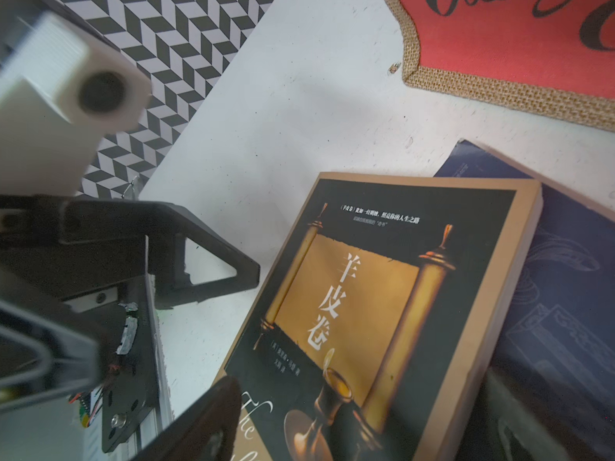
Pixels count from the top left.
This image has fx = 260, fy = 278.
Is it the case that the spot at (355, 293) is closer to the camera than the navy book at (597, 320)? no
Find which of the spot at (524, 305) and the spot at (475, 94) lies farther from the camera. Answer in a sentence. Of the spot at (524, 305) and the spot at (475, 94), the one with the larger depth is the spot at (475, 94).
Please tell me the depth of the spot at (436, 411) as seen from the camera. In inches, please. Answer in a sentence. The estimated depth of the spot at (436, 411) from the camera is 2.9 in.
Looking at this photo, what's the depth of the spot at (537, 360)? In inches, please. Answer in a sentence. The spot at (537, 360) appears at a camera distance of 3.1 in.
